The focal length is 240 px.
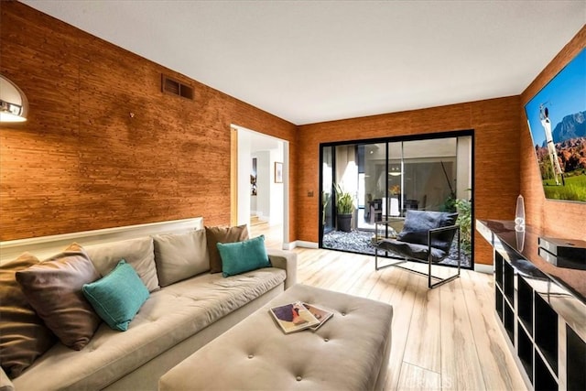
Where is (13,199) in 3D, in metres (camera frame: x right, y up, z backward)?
(-1.93, -0.03, -1.68)

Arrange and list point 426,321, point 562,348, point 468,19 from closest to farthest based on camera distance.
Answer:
point 562,348 < point 468,19 < point 426,321

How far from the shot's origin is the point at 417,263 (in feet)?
12.9

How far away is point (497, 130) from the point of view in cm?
341

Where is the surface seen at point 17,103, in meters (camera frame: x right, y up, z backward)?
(-1.70, 0.57, -1.51)

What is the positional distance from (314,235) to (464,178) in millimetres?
2777

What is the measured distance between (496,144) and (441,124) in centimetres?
76

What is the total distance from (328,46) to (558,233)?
274cm

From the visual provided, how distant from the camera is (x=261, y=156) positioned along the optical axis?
26.6 feet

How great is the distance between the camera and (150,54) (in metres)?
2.35

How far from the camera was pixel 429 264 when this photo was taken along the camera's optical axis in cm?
299

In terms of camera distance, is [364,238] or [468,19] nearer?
[468,19]

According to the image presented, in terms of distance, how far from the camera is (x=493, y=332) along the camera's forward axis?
210cm

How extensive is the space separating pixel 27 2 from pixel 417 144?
4.75 m

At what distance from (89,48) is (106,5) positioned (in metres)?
0.50

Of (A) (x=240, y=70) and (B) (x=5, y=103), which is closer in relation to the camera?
(B) (x=5, y=103)

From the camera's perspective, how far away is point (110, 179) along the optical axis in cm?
217

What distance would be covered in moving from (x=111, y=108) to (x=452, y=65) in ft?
11.0

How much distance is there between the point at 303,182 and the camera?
4.98 meters

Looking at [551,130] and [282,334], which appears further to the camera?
[551,130]

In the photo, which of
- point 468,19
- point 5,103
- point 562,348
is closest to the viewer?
point 562,348

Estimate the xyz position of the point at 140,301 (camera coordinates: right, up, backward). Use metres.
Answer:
(-1.02, -0.71, -1.63)

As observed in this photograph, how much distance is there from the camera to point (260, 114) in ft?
13.1
